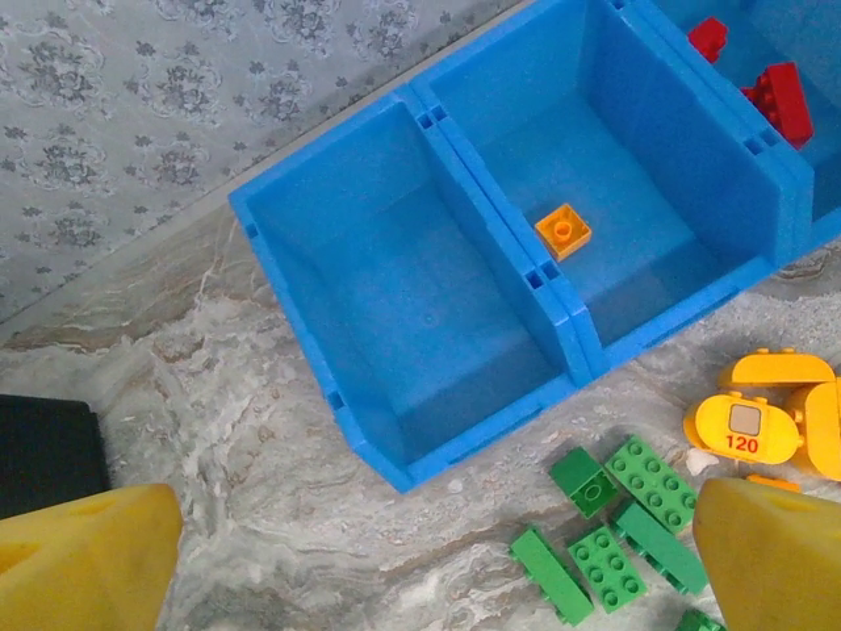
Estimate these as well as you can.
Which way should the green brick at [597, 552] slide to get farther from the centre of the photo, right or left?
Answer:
Right.
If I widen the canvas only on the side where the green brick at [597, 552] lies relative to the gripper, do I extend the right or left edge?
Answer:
Right.
